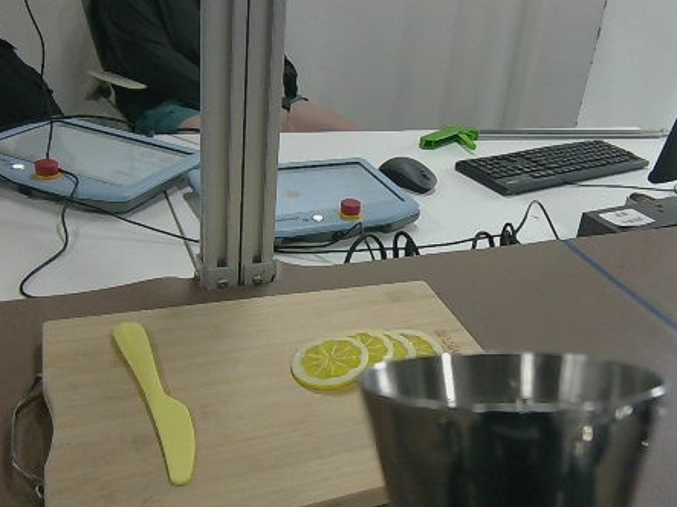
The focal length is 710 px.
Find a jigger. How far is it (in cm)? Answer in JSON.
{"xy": [471, 498], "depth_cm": 20.0}
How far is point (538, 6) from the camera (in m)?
2.563
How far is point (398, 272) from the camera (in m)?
0.735
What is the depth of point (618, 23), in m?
2.362
